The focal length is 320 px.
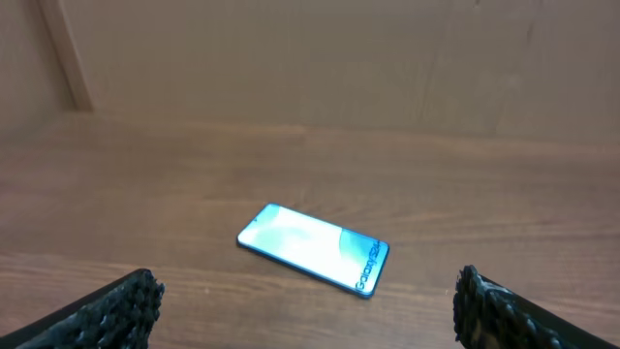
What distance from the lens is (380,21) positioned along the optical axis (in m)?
0.518

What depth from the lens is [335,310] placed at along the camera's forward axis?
28.7cm

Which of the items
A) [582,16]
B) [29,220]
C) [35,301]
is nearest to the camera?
[35,301]

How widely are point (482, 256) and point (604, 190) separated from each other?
28.0 cm

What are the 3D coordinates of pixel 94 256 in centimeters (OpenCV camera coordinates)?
(-23.0, 8.6, 33.1)

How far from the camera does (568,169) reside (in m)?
0.512

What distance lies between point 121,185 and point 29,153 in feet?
0.696

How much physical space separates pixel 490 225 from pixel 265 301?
11.34 inches

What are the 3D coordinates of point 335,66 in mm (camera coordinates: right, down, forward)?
(44, -194, 561)

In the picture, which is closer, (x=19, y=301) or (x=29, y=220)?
(x=19, y=301)

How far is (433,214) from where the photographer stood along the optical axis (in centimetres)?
40.4

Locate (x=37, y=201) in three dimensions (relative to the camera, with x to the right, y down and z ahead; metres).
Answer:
(-0.358, 0.034, 0.407)

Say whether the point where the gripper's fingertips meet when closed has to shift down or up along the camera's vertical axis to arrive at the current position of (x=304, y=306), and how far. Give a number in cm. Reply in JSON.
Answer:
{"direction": "down", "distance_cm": 8.7}

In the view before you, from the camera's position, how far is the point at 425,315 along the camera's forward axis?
0.285m

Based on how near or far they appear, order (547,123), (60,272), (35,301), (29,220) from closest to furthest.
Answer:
(35,301)
(60,272)
(29,220)
(547,123)

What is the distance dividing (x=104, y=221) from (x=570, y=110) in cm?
77.7

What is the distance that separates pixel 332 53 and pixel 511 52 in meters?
0.303

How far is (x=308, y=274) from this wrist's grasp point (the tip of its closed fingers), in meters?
0.231

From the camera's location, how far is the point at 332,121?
2.023ft

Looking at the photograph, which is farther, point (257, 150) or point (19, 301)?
point (257, 150)

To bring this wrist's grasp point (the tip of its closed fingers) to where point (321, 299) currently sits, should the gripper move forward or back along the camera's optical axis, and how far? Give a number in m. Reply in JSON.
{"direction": "forward", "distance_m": 0.201}

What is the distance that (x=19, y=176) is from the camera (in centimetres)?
45.4

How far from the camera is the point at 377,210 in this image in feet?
1.340

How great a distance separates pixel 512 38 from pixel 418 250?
41.5 cm

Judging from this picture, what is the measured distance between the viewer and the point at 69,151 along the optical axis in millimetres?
519

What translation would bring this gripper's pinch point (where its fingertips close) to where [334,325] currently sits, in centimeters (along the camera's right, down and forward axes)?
(2.2, 9.8, 17.9)

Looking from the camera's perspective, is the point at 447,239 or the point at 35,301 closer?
the point at 35,301
